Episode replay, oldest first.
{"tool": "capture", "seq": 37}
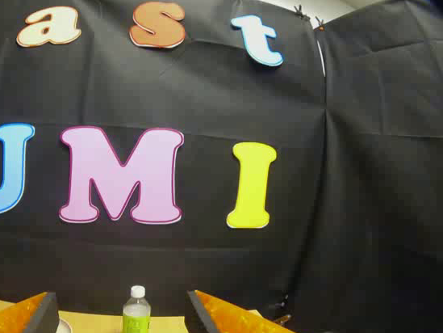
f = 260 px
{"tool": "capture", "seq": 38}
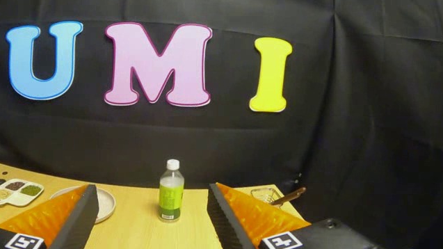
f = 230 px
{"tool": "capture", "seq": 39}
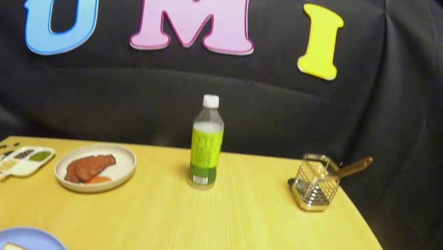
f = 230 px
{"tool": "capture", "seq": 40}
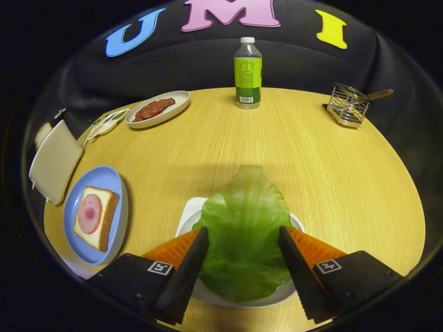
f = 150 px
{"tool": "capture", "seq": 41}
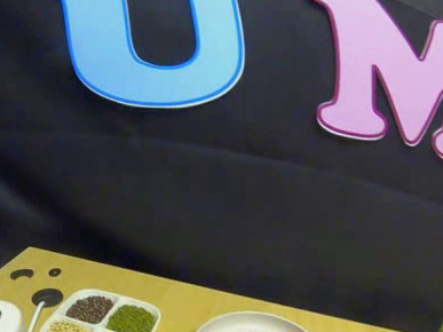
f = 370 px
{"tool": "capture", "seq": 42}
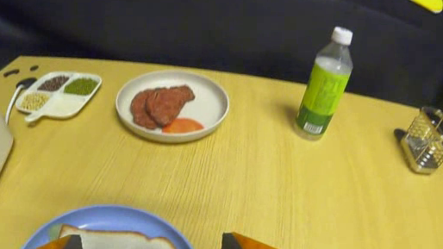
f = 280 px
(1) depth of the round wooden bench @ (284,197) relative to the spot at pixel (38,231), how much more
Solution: 143 mm
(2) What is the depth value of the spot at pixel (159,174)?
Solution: 392 mm
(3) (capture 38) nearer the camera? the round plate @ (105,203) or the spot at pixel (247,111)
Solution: The round plate @ (105,203)
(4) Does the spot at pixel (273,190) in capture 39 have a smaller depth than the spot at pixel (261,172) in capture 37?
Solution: Yep
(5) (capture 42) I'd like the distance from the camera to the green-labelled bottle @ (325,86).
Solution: 418 mm
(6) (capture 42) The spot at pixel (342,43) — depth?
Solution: 379 mm
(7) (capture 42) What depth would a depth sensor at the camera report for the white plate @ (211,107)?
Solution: 535 mm
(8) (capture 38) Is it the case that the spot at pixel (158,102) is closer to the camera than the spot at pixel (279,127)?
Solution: Yep
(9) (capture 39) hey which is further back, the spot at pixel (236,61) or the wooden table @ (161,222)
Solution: The spot at pixel (236,61)
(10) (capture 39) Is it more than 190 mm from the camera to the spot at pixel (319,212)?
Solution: Yep
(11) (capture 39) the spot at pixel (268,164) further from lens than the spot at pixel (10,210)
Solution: Yep
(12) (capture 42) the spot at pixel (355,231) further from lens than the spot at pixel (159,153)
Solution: Nope
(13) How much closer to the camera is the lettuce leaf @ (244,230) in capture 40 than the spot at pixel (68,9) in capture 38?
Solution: 439 mm
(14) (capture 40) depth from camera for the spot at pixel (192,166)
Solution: 231 mm
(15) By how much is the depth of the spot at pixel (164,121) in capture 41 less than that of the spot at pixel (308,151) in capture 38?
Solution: 344 mm
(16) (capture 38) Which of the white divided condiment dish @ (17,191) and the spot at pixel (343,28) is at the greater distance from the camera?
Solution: The spot at pixel (343,28)
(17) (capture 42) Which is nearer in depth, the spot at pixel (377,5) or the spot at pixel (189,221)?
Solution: The spot at pixel (189,221)
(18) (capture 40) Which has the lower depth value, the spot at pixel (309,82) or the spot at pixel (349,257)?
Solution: The spot at pixel (349,257)
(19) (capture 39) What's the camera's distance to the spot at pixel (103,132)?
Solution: 685 mm
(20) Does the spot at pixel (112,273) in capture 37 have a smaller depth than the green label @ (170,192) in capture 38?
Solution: Nope
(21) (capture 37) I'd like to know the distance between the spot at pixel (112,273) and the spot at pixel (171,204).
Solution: 302 mm
